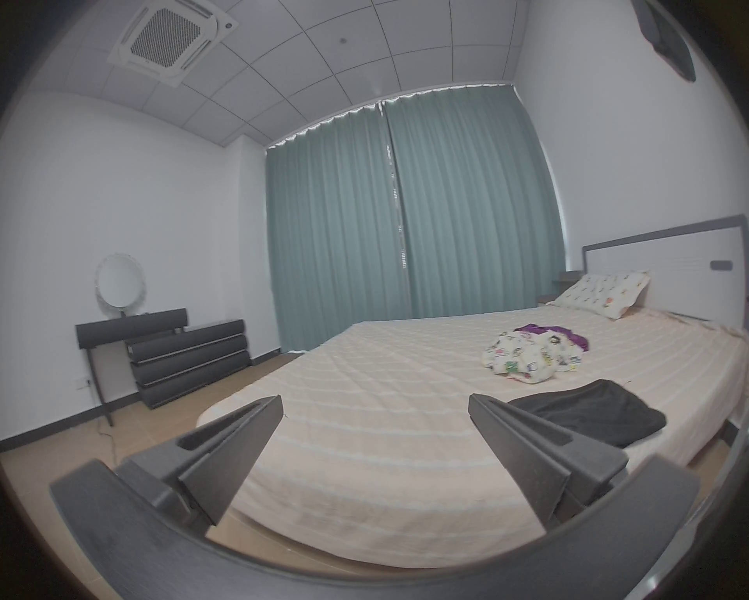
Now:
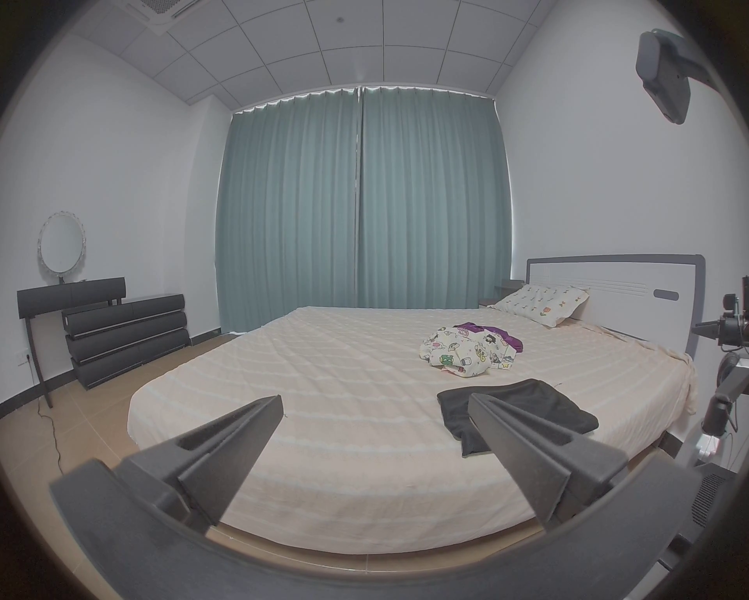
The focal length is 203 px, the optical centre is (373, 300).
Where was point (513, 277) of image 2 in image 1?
[569, 268]
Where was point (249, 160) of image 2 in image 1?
[290, 189]
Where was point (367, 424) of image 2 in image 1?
[434, 438]
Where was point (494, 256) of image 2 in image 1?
[547, 249]
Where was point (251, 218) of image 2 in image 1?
[300, 243]
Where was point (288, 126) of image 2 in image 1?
[320, 151]
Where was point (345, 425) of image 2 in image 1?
[412, 440]
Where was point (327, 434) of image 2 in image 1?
[395, 449]
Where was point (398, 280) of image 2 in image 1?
[451, 286]
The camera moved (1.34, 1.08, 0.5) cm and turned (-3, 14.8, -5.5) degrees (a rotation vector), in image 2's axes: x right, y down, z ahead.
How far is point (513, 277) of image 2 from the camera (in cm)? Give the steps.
Match in image 1: (569, 268)
Lens distortion: too large to triangulate
Depth ≈ 185.7 cm
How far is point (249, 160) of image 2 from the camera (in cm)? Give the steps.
Match in image 1: (290, 189)
Lens distortion: too large to triangulate
Depth ≈ 182.6 cm
